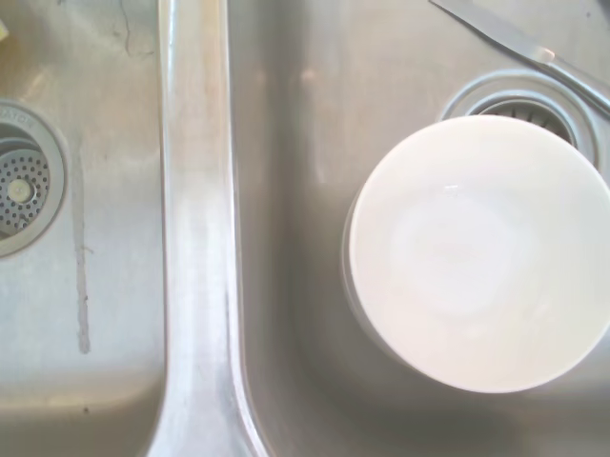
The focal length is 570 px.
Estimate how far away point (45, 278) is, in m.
0.443
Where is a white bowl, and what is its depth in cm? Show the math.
Pixel: (477, 251)
Edges: (478, 115), (478, 391)
Span in pixels = 391 − 115 = 276 px
Real span ≈ 15.2 cm
Distance = focal length × real span / span in pixels = 570 × 15.2 / 276 = 31.4 cm
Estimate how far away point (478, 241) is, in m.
0.338
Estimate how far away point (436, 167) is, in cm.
32.7
